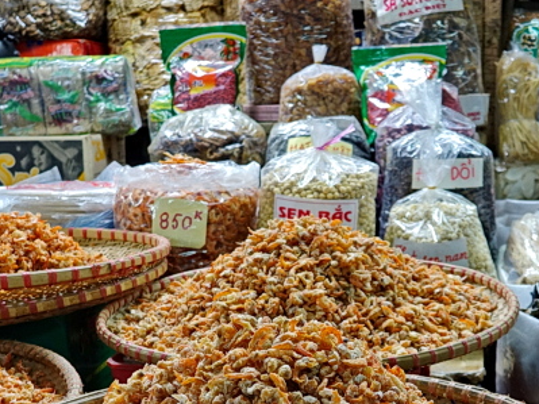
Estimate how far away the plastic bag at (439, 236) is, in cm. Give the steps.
Edge pixels: (384, 227), (491, 254)
True size ≈ 19.6 cm
Apparent size = √((491 - 384)² + (254 - 227)²) = 110 px
Focal length ≈ 920 px
Distance = focal length × true size / apparent size = 920 × 19.6 / 110 = 163.9 cm
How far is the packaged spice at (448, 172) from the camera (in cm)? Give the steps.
Edge pixels: (389, 144), (490, 241)
True size ≈ 23.0 cm
Apparent size = √((490 - 389)² + (241 - 144)²) = 140 px
Distance = focal length × true size / apparent size = 920 × 23.0 / 140 = 151.1 cm
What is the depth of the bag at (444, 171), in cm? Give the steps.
Edge pixels: (388, 145), (490, 241)
True size ≈ 23.1 cm
Apparent size = √((490 - 388)² + (241 - 145)²) = 140 px
Distance = focal length × true size / apparent size = 920 × 23.1 / 140 = 151.8 cm
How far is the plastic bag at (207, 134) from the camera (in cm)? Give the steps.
Edge pixels: (152, 138), (265, 142)
True size ≈ 22.2 cm
Apparent size = √((265 - 152)² + (142 - 138)²) = 113 px
Distance = focal length × true size / apparent size = 920 × 22.2 / 113 = 180.7 cm
